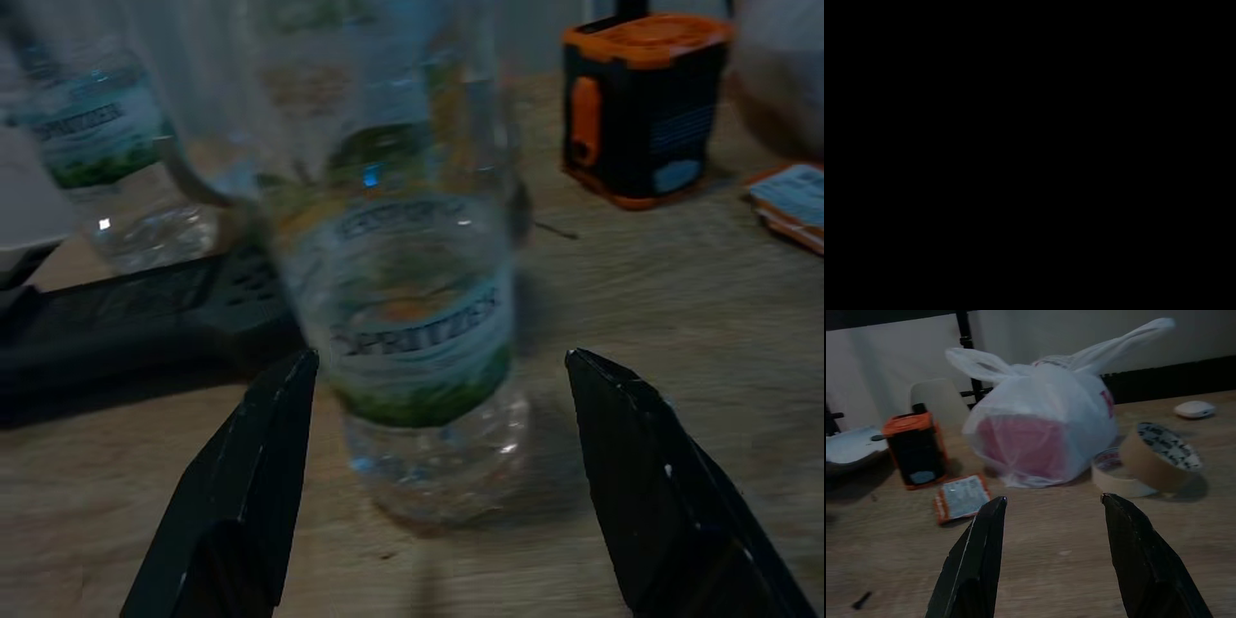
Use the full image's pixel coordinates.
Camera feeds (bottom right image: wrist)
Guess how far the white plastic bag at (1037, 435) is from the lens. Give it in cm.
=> 29.3 centimeters from the camera.
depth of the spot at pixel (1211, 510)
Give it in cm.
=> 24.4 centimeters.
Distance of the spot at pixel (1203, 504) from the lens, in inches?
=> It's 9.9 inches away.
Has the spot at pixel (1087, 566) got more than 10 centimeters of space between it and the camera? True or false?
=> true
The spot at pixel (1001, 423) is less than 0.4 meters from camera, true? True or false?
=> true
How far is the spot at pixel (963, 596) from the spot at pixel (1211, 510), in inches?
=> It comes to 10.2 inches.
